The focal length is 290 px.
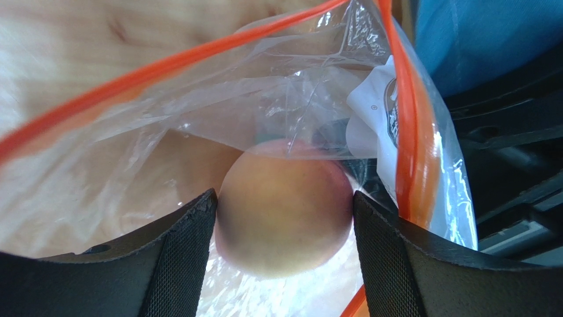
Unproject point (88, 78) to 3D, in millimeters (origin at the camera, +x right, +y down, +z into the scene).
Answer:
(-84, -35, 120)

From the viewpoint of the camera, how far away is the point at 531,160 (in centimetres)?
10.1

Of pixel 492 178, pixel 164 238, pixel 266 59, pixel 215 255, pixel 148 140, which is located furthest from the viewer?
pixel 215 255

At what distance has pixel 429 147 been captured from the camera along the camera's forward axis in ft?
0.372

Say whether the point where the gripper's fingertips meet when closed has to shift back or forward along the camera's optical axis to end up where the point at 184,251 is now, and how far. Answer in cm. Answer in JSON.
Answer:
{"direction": "back", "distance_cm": 4.7}

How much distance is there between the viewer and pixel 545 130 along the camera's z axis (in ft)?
0.292

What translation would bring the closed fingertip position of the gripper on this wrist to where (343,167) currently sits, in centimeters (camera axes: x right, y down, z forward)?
(3.1, -1.5, 0.2)

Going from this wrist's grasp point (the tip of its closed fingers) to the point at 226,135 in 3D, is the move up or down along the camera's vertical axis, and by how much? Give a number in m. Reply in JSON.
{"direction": "up", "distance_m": 0.034}

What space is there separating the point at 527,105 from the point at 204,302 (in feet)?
0.677

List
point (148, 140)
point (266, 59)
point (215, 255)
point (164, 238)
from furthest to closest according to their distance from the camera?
1. point (215, 255)
2. point (266, 59)
3. point (148, 140)
4. point (164, 238)

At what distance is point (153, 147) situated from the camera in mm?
144

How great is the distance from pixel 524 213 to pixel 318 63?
0.411 ft

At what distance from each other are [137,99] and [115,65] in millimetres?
17

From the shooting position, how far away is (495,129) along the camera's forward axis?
0.102 m

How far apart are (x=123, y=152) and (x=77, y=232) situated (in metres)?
0.045

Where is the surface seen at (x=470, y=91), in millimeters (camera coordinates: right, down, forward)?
(84, -32, 128)

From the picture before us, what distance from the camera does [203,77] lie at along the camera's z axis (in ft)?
0.487

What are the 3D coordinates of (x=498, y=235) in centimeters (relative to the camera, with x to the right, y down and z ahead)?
(8.4, 2.9, 11.2)

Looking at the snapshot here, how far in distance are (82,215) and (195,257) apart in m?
0.065

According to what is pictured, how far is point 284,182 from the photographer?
135 millimetres

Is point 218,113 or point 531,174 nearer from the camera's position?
point 531,174

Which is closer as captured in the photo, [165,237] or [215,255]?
[165,237]

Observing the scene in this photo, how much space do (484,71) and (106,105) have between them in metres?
0.168

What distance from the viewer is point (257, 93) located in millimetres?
162

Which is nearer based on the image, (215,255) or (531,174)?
(531,174)

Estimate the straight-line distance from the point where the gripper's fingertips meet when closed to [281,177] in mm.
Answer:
18

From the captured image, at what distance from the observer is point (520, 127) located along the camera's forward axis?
95 mm
